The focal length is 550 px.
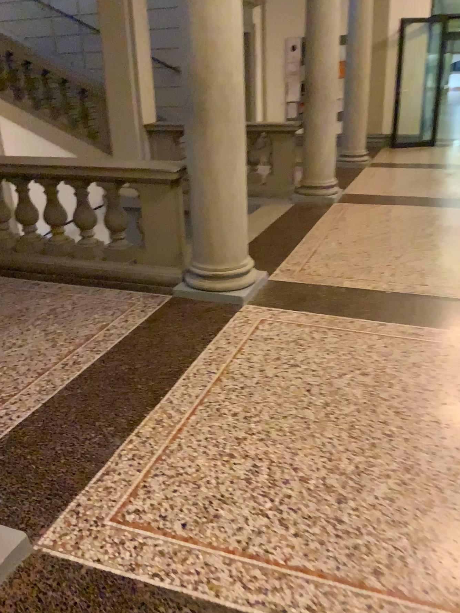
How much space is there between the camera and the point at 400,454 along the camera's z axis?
2207mm

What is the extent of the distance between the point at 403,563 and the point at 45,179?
355 centimetres

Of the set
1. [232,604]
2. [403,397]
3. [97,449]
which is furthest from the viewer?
[403,397]

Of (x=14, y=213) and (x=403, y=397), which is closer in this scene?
(x=403, y=397)

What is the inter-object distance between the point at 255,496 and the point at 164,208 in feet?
7.80

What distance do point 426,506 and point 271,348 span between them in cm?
132

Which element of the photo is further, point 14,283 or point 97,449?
point 14,283

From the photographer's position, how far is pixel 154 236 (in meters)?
3.97

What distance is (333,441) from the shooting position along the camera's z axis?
2302mm

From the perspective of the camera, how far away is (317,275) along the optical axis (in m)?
4.12

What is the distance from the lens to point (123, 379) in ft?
9.26

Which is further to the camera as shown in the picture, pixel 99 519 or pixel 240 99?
pixel 240 99

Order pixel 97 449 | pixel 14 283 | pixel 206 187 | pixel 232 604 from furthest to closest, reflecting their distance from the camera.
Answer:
pixel 14 283
pixel 206 187
pixel 97 449
pixel 232 604

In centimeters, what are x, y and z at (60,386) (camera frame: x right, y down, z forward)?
(-84, 40, 277)

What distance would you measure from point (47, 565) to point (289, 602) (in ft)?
2.51

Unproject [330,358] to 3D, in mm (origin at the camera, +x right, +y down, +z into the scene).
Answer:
(540, 279, 2961)

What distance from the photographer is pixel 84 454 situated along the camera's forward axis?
89.4 inches

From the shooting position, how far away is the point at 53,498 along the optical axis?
2.03 meters

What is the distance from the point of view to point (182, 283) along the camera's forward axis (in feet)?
12.8

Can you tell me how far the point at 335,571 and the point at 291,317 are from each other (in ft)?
6.24

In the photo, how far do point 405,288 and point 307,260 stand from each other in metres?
0.89

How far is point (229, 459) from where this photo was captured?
7.26ft

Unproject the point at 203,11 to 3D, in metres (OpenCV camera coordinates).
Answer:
(-0.15, -1.69, 3.14)
